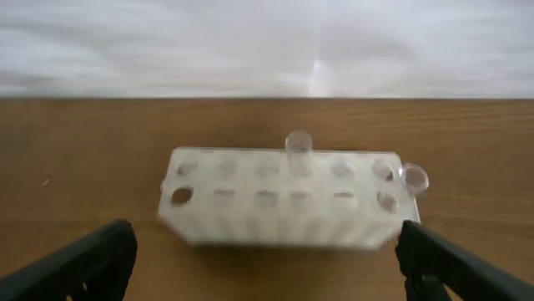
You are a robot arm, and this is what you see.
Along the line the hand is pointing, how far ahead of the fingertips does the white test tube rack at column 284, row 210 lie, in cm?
9.9 cm
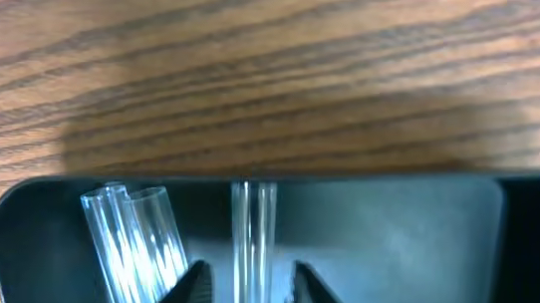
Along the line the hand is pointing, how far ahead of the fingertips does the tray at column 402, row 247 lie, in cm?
3.6 cm
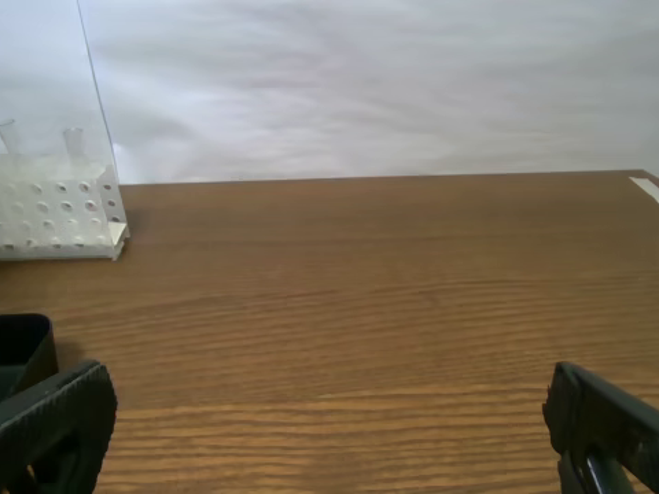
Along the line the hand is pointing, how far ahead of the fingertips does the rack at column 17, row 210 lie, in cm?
28.7 cm
